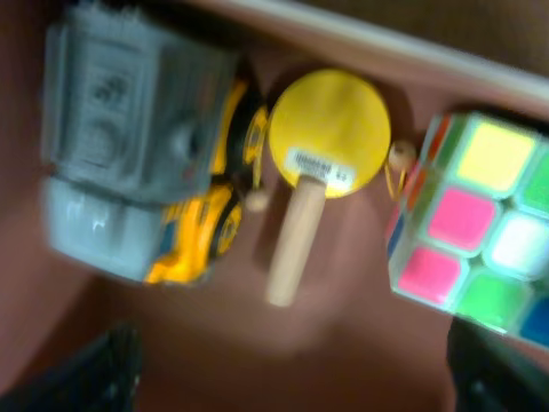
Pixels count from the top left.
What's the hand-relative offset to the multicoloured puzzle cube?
The arm brings its fingertips to the multicoloured puzzle cube by translating the gripper 6.6 centimetres to the right, 2.2 centimetres up and 1.9 centimetres forward.
